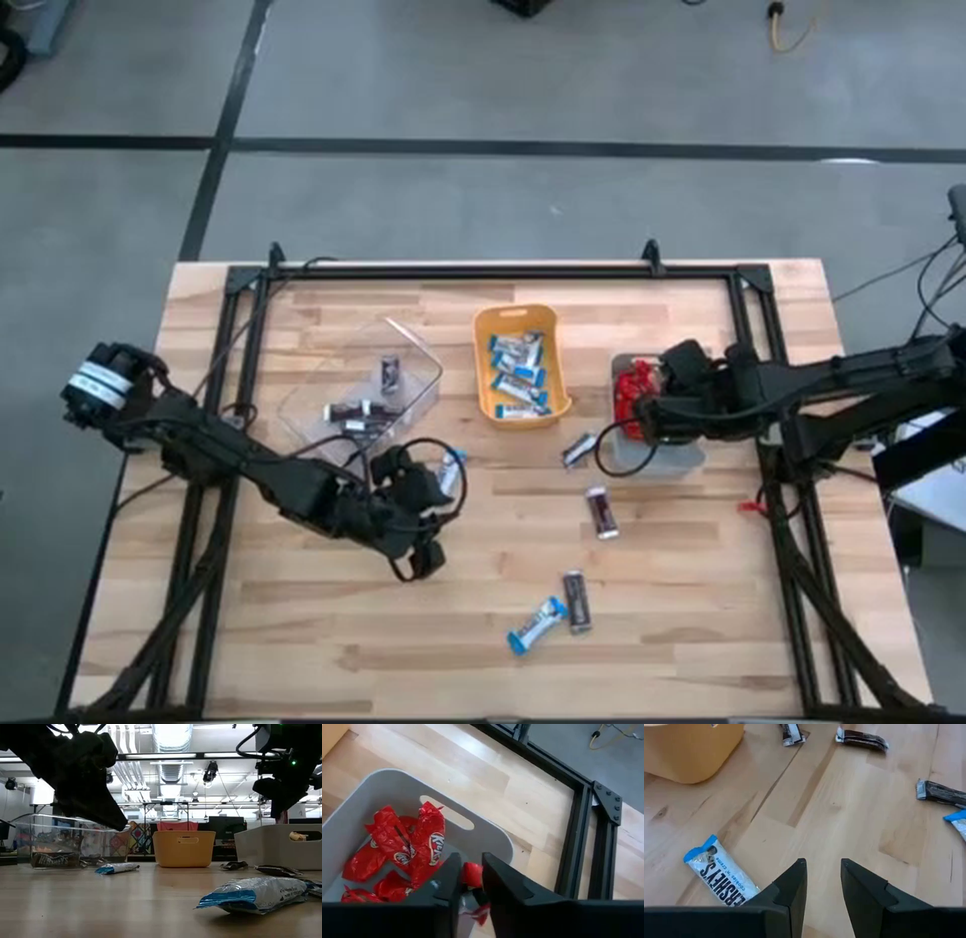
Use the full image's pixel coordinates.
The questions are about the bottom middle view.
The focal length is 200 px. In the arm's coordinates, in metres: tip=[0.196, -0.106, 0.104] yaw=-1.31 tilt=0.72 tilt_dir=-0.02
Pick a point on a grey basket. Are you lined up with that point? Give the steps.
Grey basket: at (339, 831)
Spot straight below the gripper: (439, 878)
Offset right in the image ≈ -0.091 m
Offset up in the image ≈ 0.030 m
Image right, in the arm's axes = (cos(yaw), sin(yaw)) = (cos(-1.31), sin(-1.31)) = (0.258, -0.966)
Image up, in the arm's axes = (-sin(yaw), cos(yaw)) = (0.966, 0.258)
Move = offset right × image right + offset up × image up = -0.091 × (0.258, -0.966) + 0.030 × (0.966, 0.258) = (0.006, 0.096) m
New position = tip + move = (0.196, -0.106) + (0.006, 0.096) = (0.202, -0.010) m
Distance to move = √(0.006² + 0.096²) = 0.096 m
Lined up (within 0.02 m)? 0.096 ≥ 0.02, so no
